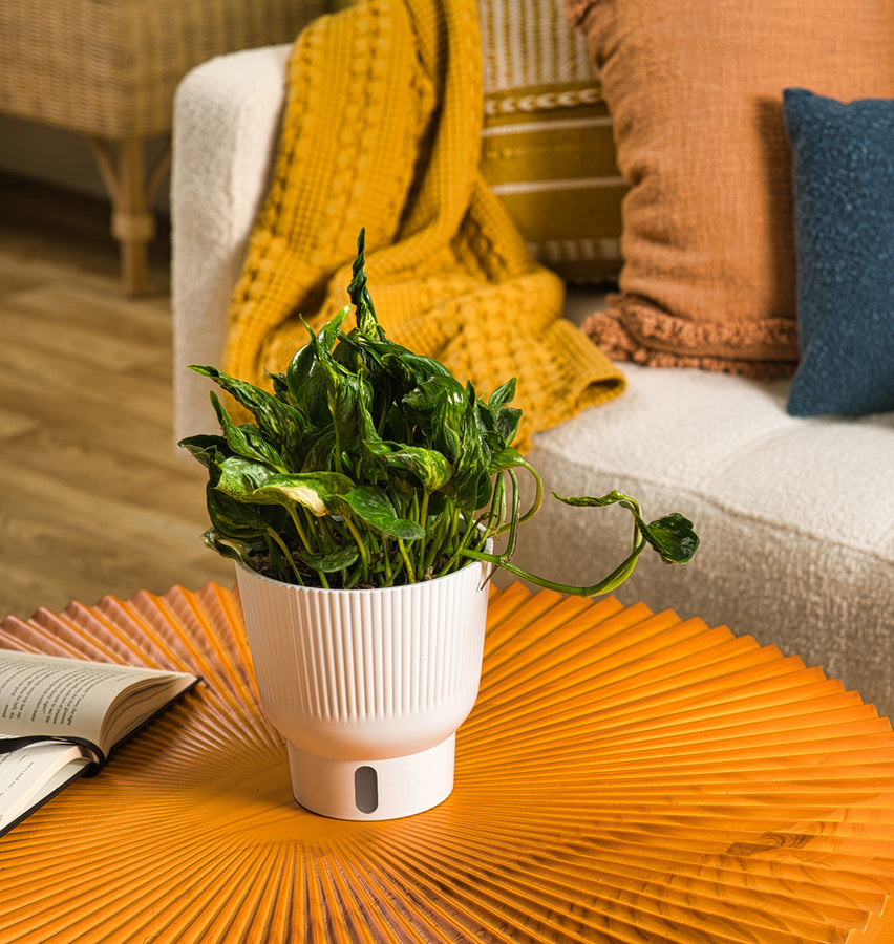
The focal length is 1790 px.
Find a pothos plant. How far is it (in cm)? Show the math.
Pixel: (381, 467)
Opposite edges: (188, 437), (696, 538)
Apparent size = √((696 - 188)² + (538 - 437)²) = 518 px
Real size ≈ 30.2 cm
Distance from the camera = focal length · real size / apparent size = 1790 · 30.2 / 518 = 104.4 cm
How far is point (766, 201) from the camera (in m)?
1.752
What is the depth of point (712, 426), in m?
1.657
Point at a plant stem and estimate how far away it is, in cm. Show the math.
Pixel: (563, 587)
Opposite edges: (463, 556), (626, 577)
Apparent size = √((626 - 463)² + (577 - 556)²) = 164 px
Real size ≈ 9.9 cm
Distance from the camera = focal length · real size / apparent size = 1790 · 9.9 / 164 = 108.1 cm
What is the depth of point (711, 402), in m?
1.715
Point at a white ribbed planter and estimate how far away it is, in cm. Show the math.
Pixel: (368, 686)
Opposite edges: (358, 590), (383, 818)
Apparent size = √((383 - 358)² + (818 - 590)²) = 229 px
Real size ≈ 13.6 cm
Distance from the camera = focal length · real size / apparent size = 1790 · 13.6 / 229 = 106.3 cm
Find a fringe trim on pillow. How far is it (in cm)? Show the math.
Pixel: (694, 340)
Opposite edges: (582, 325), (796, 355)
Apparent size = √((796 - 582)² + (355 - 325)²) = 216 px
Real size ≈ 21.8 cm
Distance from the camera = focal length · real size / apparent size = 1790 · 21.8 / 216 = 180.7 cm
